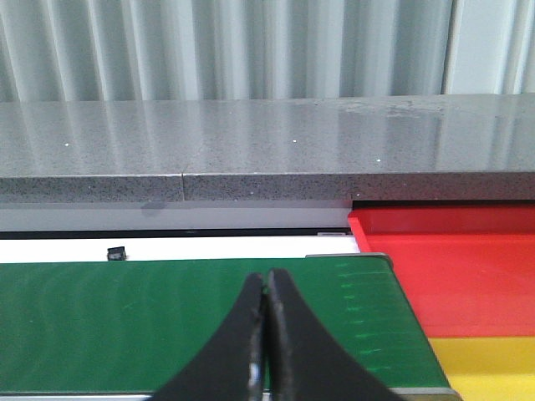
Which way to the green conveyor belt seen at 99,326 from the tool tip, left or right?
It's left for the green conveyor belt seen at 99,326.
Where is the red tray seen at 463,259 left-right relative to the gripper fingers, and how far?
Maybe 22.9 centimetres to the right.
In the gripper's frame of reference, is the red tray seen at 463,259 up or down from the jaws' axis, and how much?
For the arm to point straight at the red tray seen at 463,259, its up/down shift in the gripper's frame is 17.7 centimetres down.
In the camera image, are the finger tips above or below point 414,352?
In the camera image, the finger tips are above point 414,352.
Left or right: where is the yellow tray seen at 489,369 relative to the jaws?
I'm going with right.
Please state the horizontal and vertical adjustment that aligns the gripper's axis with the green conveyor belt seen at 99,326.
To center the green conveyor belt seen at 99,326 on the tool axis, the gripper moves 12.5 centimetres to the left and 12.7 centimetres down.
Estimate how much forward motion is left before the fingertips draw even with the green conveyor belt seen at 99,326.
14.9 centimetres in the pointing direction.
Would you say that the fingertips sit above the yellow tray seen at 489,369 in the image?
Yes.
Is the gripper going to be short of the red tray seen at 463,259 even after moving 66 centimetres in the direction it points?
No.
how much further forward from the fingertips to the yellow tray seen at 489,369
Approx. 16.1 centimetres.
